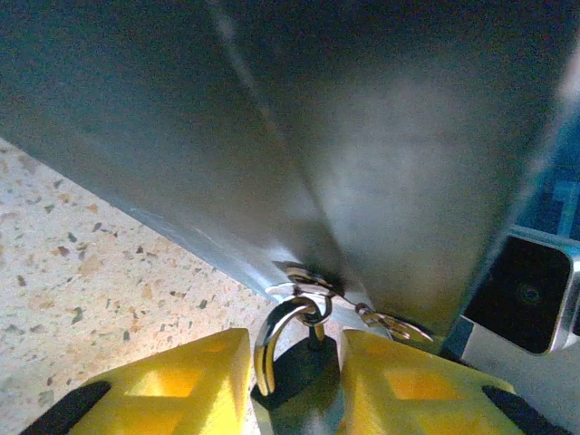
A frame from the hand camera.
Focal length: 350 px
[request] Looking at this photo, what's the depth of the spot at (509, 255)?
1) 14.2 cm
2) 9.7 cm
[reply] 1
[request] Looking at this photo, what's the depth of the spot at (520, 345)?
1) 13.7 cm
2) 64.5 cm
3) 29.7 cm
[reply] 1
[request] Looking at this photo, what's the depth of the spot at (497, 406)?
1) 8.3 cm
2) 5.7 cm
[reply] 2
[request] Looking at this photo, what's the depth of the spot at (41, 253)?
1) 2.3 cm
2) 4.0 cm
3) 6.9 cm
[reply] 3
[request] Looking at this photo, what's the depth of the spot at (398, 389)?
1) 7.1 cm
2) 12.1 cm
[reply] 1
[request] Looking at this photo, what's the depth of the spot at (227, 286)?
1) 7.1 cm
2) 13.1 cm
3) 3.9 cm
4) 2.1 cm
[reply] 2
